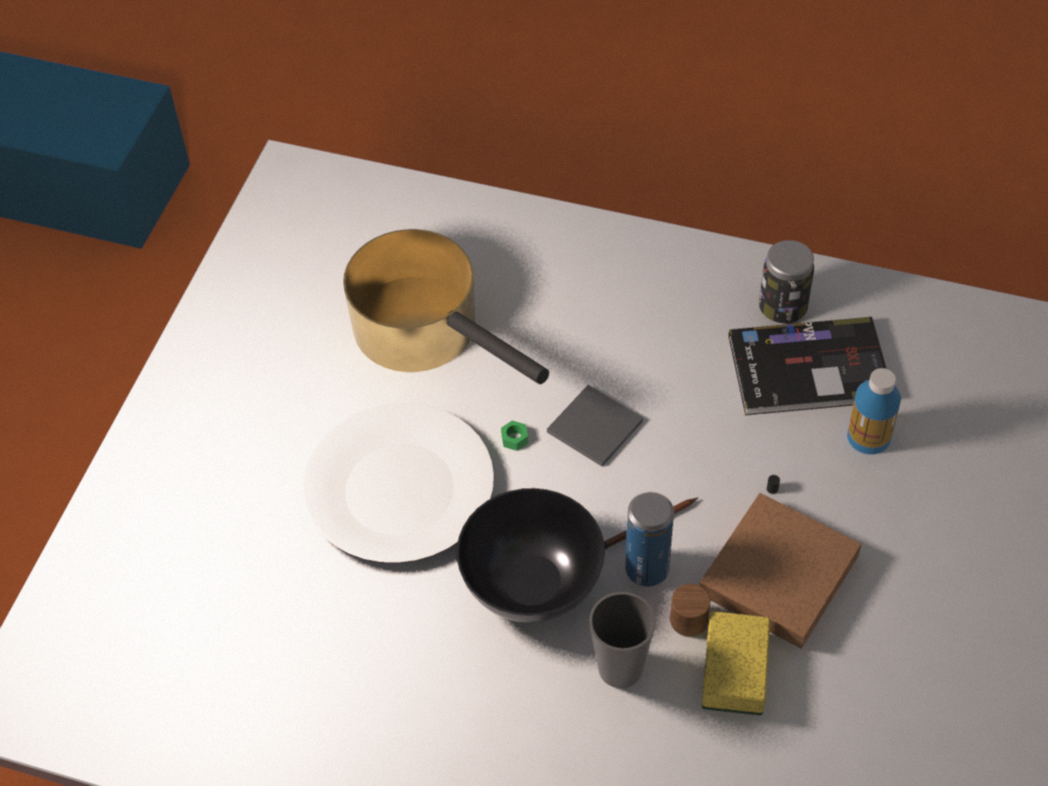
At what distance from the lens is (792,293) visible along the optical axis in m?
2.212

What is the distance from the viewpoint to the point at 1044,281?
3.388 metres

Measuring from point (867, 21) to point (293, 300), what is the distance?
2020mm

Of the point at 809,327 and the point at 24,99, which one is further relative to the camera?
the point at 24,99

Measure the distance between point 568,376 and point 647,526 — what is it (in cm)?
35.2

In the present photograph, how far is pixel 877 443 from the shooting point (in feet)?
6.961

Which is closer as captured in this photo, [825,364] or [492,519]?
[492,519]

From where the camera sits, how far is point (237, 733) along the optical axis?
193.6 cm

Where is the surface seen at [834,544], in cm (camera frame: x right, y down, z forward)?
(37.1, 18.1, 203.1)

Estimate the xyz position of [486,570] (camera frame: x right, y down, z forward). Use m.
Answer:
(-0.046, 0.213, 2.039)

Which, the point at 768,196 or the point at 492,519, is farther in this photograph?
the point at 768,196

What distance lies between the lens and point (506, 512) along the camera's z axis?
205.2cm

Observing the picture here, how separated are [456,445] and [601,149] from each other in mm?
1617

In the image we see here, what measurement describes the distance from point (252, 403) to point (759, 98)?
1.855 meters

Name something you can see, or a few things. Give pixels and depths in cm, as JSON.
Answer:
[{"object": "bottle", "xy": [874, 413], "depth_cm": 207.3}, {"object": "nut", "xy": [514, 429], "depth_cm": 216.9}]

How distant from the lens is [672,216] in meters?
3.517

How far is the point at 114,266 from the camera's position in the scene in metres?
3.473

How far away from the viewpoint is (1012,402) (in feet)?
7.167
